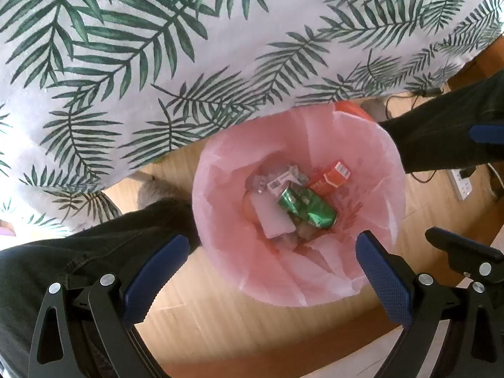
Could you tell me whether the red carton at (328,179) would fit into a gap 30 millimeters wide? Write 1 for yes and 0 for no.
0
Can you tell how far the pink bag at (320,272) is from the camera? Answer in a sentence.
The z-distance from the camera to the pink bag at (320,272) is 292 millimeters.
